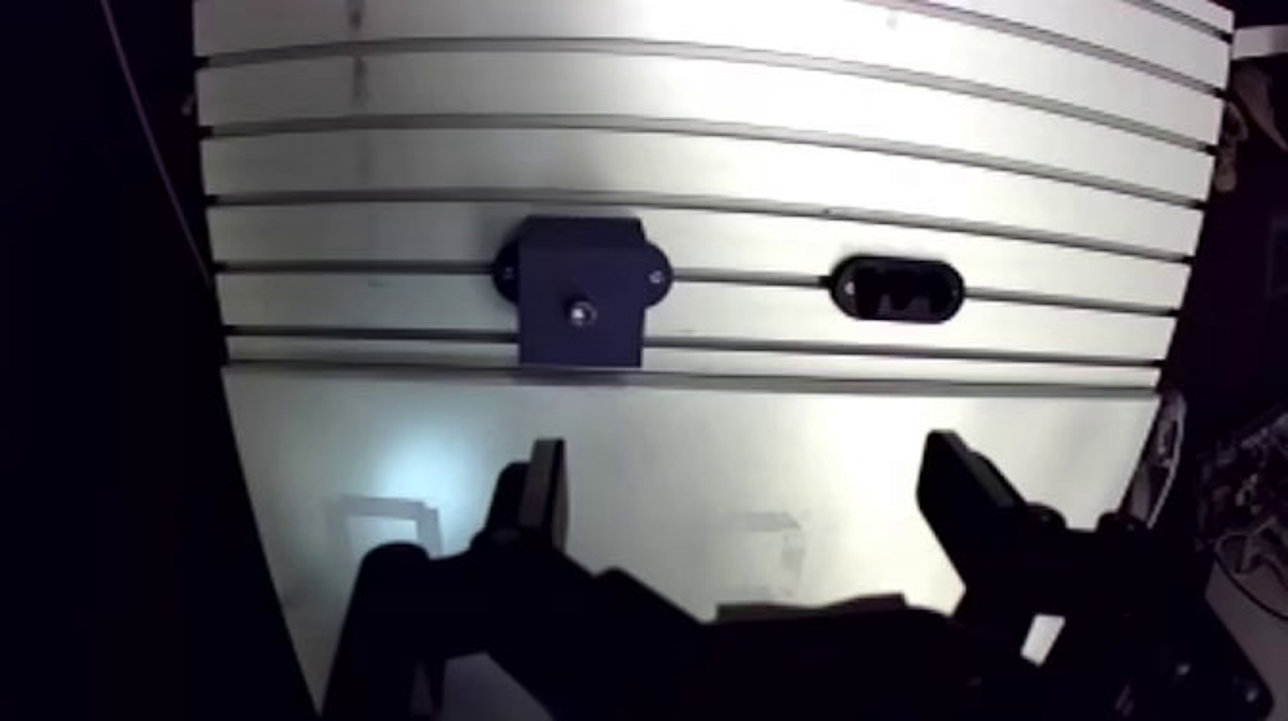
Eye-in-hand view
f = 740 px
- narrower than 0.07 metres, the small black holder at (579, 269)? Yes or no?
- no
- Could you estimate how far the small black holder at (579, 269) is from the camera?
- about 41.6 centimetres
